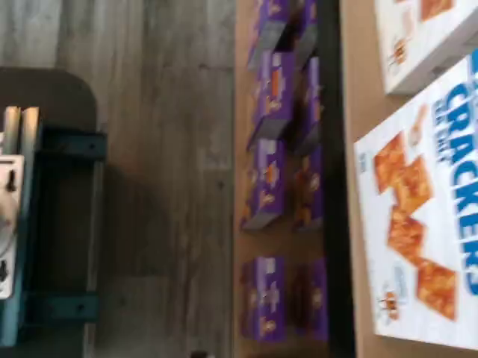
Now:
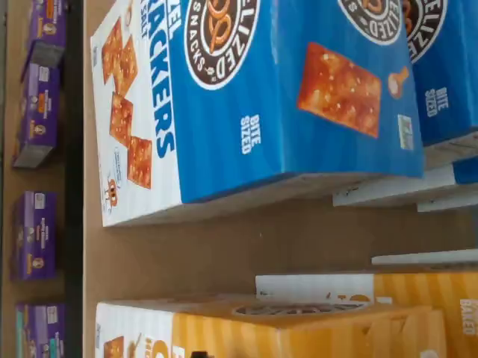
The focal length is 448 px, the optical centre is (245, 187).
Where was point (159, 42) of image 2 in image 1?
[467, 173]
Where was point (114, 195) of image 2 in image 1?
[395, 309]
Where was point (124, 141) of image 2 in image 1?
[411, 259]
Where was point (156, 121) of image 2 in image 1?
[465, 253]
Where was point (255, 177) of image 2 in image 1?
out of view
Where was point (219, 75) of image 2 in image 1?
out of view
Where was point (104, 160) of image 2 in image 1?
[378, 268]
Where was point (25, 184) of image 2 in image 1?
[253, 244]
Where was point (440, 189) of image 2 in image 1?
out of view
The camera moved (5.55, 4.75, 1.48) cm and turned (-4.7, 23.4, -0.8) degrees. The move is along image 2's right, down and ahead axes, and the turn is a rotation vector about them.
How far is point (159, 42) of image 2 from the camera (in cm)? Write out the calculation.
In image 1: (467, 173)
Lens distortion: small
With the camera's turn undone = (467, 173) rotated by (4.7, -23.4, 0.8) degrees = (269, 141)
Shift in x = 269 − 159 = 110 px
Pixels from centre = 269 − 245 = 24 px
Depth = (focal length × move right − pixels from centre × move ahead) ÷ shift = (448 × 5.55 − 24 × 1.48) ÷ 110 = (2486.4 − 35.52) ÷ 110 = 2450.88 ÷ 110 = 22.3 cm
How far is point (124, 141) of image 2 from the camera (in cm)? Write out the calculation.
In image 1: (411, 259)
Lens distortion: small
With the camera's turn undone = (411, 259) rotated by (4.7, -23.4, 0.8) degrees = (220, 219)
Shift in x = 220 − 124 = 96 px
Pixels from centre = 220 − 245 = -25 px
Depth = (focal length × move right − pixels from centre × move ahead) ÷ shift = (448 × 5.55 − (-25) × 1.48) ÷ 96 = (2486.4 − (-37)) ÷ 96 = 2523.4 ÷ 96 = 26.3 cm
